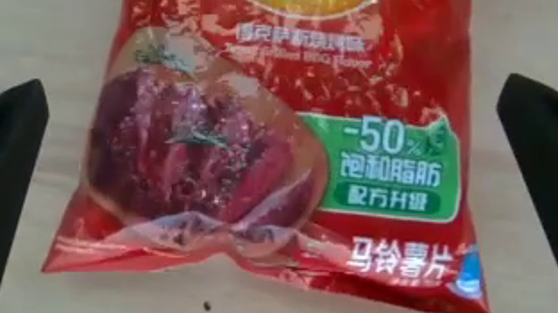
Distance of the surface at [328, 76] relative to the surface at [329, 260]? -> 6.4 cm
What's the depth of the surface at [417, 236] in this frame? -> 20.6 cm
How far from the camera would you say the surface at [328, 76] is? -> 20.9 cm
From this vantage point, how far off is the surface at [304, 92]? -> 20.8 cm
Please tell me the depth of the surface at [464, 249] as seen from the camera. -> 20.9 cm
